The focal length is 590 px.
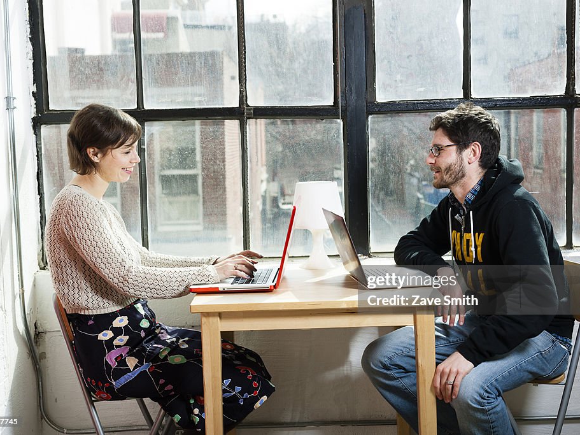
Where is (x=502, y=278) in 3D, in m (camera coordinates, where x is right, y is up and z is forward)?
(0.76, -0.22, 2.09)

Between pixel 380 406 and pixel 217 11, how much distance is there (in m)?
1.98

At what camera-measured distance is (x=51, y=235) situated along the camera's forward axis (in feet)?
6.73

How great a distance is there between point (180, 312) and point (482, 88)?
174 centimetres

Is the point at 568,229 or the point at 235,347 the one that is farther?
the point at 568,229

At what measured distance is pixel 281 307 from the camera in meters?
1.88

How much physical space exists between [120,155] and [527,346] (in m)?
1.61

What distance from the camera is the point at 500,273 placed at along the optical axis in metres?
2.11

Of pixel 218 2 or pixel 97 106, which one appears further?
pixel 218 2

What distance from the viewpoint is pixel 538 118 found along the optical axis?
274cm

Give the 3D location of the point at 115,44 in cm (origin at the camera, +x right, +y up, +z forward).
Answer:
(-81, 80, 272)

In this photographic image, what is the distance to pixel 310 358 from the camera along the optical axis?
2693 mm

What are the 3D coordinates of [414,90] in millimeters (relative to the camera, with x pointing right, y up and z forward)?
(584, 596, 2752)

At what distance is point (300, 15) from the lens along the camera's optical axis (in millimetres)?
2730

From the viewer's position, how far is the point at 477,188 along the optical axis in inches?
87.4

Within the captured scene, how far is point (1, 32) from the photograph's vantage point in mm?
2438

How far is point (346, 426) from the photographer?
2.72 metres

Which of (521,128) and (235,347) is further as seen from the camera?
(521,128)

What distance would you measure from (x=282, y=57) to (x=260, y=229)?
0.82m

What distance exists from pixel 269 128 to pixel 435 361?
1301 mm

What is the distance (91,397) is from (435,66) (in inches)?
80.4
